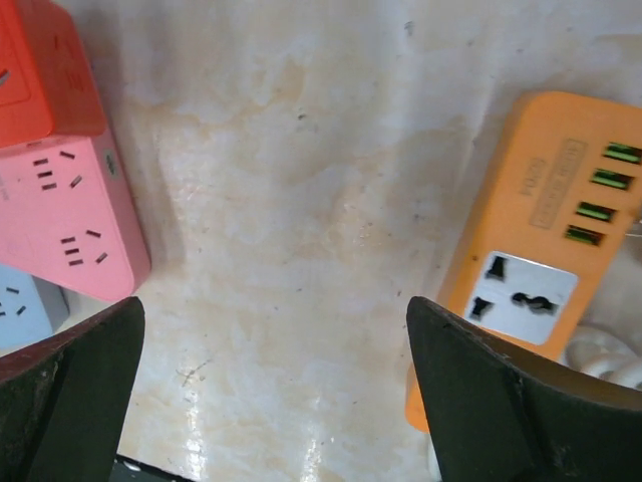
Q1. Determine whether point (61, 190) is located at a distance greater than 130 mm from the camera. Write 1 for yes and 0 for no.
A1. 1

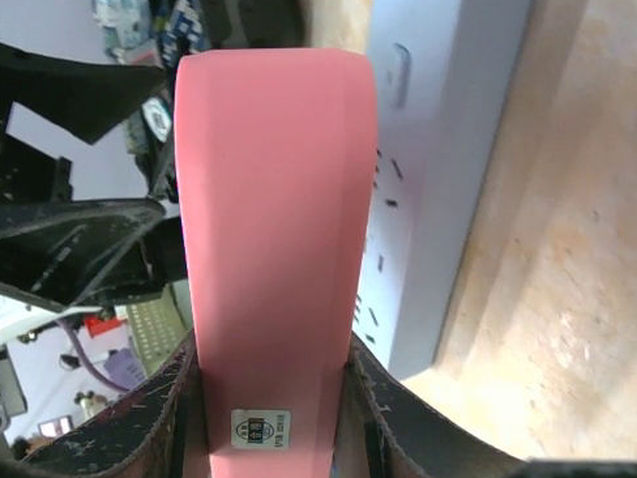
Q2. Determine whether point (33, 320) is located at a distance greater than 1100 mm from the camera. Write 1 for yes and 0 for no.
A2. 0

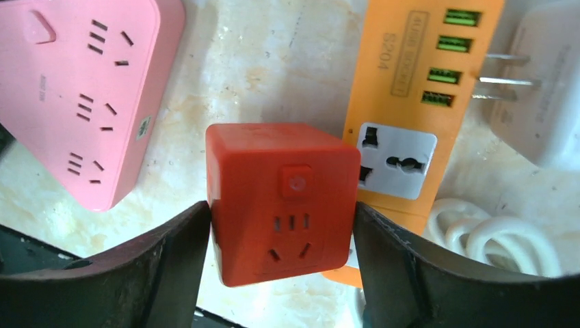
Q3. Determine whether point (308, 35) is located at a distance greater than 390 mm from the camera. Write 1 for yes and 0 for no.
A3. 0

